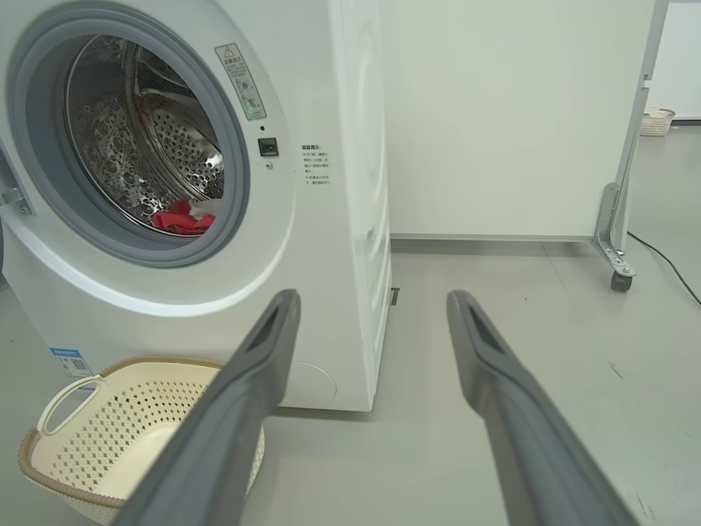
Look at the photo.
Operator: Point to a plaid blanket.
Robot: I don't see any plaid blanket in this image.
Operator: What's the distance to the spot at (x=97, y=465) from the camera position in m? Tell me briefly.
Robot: Its depth is about 0.552m.
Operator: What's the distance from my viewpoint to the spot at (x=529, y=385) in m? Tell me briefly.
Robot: 0.080m or so.
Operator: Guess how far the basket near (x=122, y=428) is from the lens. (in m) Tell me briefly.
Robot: Roughly 0.600m from the viewpoint.
